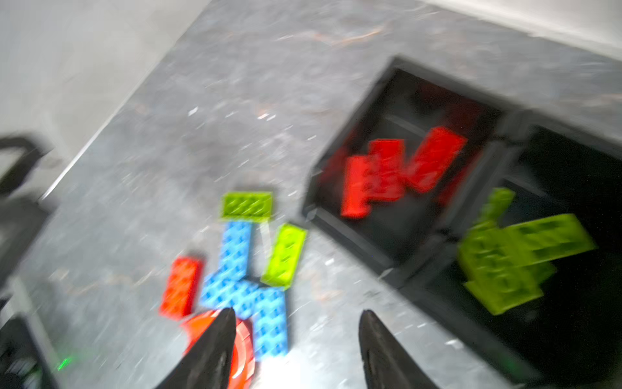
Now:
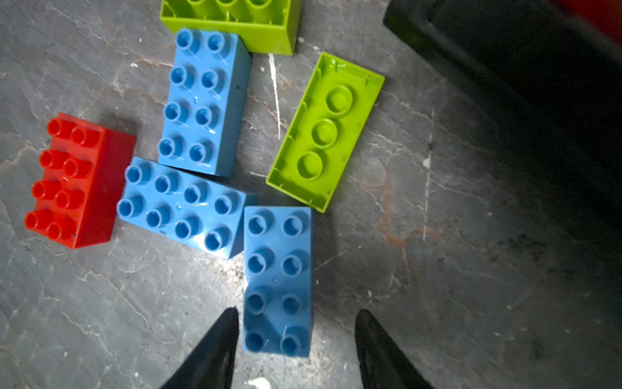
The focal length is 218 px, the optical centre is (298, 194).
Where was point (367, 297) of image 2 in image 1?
[312, 327]
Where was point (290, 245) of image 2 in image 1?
[275, 304]
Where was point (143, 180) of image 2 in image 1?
[214, 283]
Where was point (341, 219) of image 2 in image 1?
[296, 292]
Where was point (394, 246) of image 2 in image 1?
[320, 301]
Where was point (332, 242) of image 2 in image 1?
[295, 302]
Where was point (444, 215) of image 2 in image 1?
[339, 284]
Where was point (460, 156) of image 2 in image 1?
[341, 258]
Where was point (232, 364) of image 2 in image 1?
on the gripper
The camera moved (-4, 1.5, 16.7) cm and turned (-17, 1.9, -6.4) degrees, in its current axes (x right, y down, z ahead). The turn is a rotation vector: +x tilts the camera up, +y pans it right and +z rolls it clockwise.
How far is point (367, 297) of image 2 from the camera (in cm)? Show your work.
Match in image 1: (312, 327)
Lens distortion: small, but non-square pixels can throw off triangulation
Estimated depth ≈ 11.2 cm
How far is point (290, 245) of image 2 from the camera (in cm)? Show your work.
Match in image 1: (275, 304)
Lens distortion: small, but non-square pixels can throw off triangulation
Estimated depth ≈ 9.9 cm
